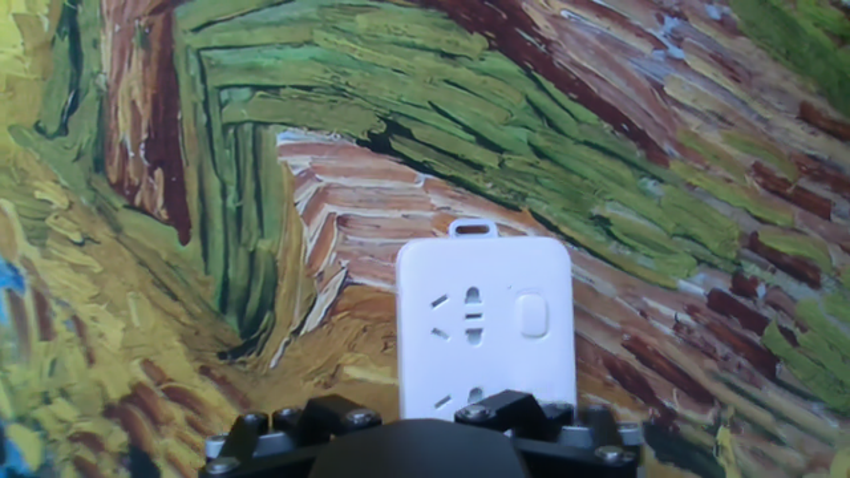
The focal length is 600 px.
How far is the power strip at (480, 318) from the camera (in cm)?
24.8
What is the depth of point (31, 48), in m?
0.245
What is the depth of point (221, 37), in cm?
25.6
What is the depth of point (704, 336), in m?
0.287
